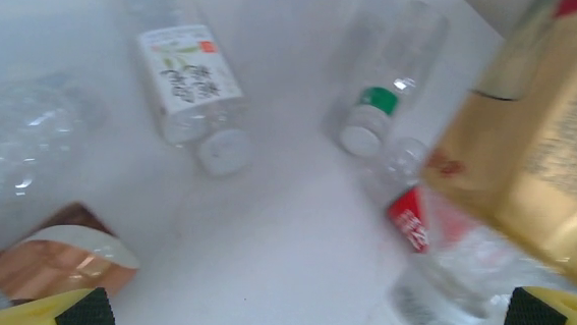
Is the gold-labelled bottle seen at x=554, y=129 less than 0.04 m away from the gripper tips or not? Nope
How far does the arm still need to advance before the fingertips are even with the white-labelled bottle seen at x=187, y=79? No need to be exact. 0.23 m
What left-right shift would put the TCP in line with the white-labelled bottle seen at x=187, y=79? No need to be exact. Left 0.09 m
